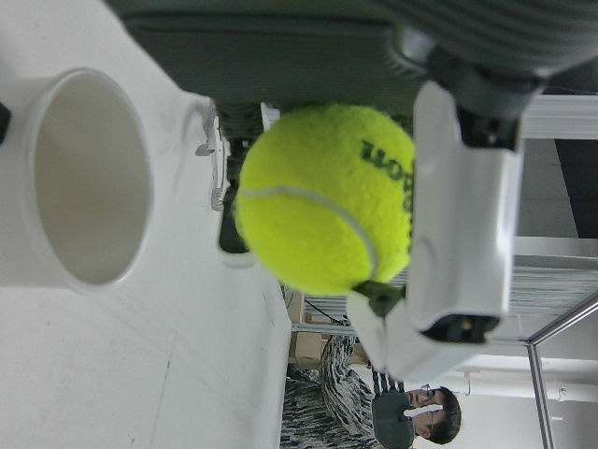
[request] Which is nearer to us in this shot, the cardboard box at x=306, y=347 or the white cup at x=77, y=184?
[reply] white cup
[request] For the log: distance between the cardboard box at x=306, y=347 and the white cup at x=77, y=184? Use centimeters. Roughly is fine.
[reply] 153
